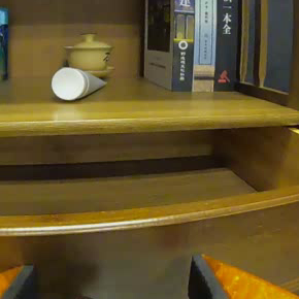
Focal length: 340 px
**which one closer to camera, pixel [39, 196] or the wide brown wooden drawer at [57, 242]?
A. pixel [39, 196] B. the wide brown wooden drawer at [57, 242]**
B

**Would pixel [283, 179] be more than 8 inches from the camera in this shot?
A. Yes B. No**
A

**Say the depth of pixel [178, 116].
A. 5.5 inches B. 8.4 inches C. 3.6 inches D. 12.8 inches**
D

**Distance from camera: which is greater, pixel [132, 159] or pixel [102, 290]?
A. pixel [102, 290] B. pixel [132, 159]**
B

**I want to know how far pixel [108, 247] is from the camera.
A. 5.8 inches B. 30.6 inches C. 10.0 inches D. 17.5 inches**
A

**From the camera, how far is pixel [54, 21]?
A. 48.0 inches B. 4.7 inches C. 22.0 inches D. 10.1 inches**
C

